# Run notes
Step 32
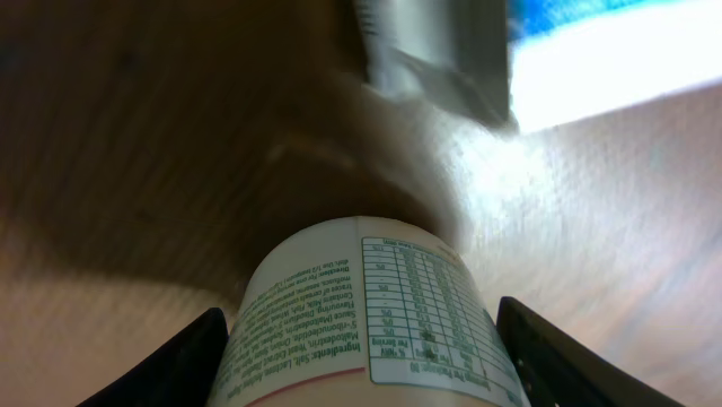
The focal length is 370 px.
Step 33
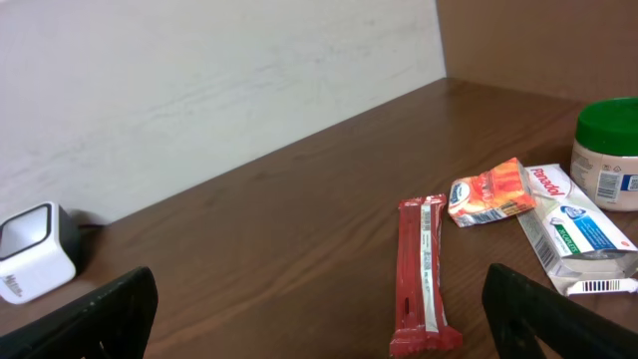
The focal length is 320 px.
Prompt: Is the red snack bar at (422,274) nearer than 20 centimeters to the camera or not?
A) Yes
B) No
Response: B)

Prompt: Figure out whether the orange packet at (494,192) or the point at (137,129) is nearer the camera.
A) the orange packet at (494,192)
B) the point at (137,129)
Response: A)

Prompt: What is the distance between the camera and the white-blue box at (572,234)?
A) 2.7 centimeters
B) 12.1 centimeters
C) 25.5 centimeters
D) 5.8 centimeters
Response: C)

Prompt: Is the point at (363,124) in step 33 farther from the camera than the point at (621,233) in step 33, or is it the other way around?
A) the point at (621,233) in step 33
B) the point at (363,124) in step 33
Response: B)

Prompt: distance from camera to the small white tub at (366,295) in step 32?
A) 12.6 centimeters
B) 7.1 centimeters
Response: B)

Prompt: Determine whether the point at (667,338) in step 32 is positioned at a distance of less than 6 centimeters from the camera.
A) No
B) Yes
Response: A)

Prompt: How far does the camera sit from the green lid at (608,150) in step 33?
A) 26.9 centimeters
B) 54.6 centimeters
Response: A)

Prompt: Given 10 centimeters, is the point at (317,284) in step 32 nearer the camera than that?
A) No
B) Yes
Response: B)

